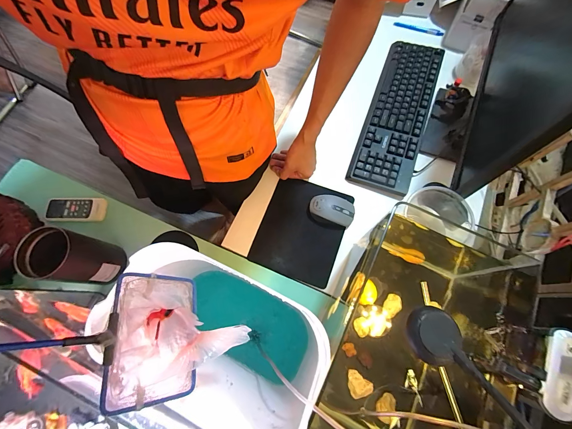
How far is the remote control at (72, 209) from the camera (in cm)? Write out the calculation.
Edge pixels: (46, 209), (106, 209)
Actual span across the line of sight ≈ 13.8 cm
Apparent span = 106 − 46 = 60 px
Focal length ≈ 260 px
Depth = focal length × actual span / apparent span = 260 × 13.8 / 60 = 59.8 cm
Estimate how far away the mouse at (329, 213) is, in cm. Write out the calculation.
Edge pixels: (310, 200), (354, 217)
Actual span across the line of sight ≈ 10.1 cm
Apparent span = √((354 − 310)² + (217 − 200)²) = 47 px
Depth = focal length × actual span / apparent span = 260 × 10.1 / 47 = 55.9 cm
